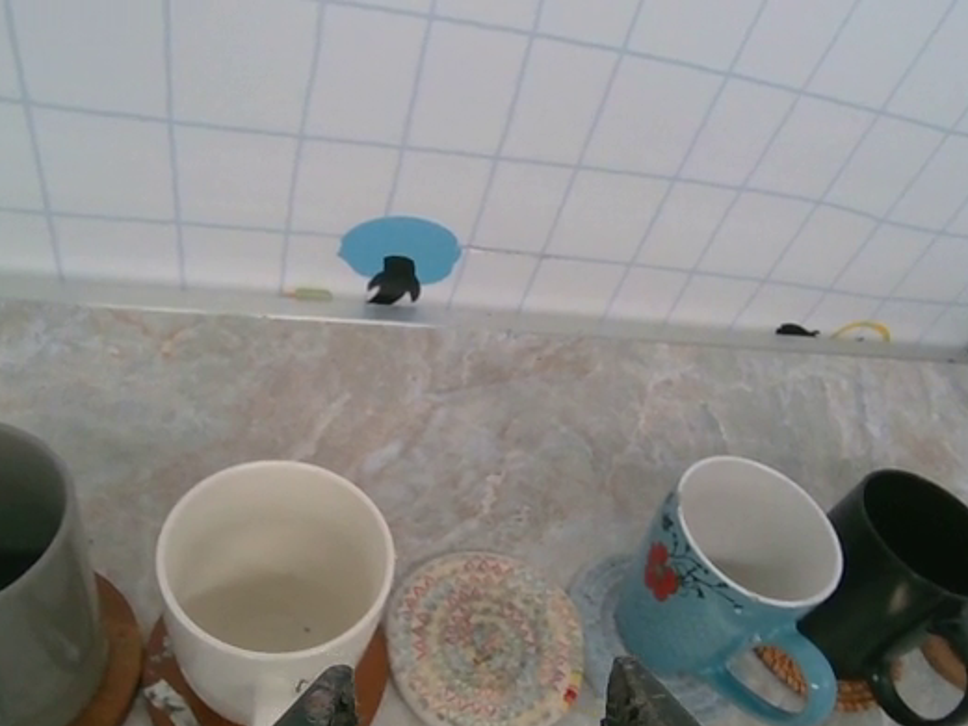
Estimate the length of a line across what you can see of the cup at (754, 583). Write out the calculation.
True size ≈ 10.7 cm
Opposite edges: (711, 683), (798, 486)
Apparent size = √((798 - 711)² + (683 - 486)²) = 215 px
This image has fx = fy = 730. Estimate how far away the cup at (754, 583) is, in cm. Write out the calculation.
Distance from the camera = focal length × true size / apparent size = 730 × 10.7 / 215 = 36.3 cm
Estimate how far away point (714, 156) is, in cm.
53.1
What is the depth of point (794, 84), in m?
0.499
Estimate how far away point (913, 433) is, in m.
0.603
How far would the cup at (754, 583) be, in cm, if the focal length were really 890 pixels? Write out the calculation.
Distance from the camera = focal length × true size / apparent size = 890 × 10.7 / 215 = 44.3 cm
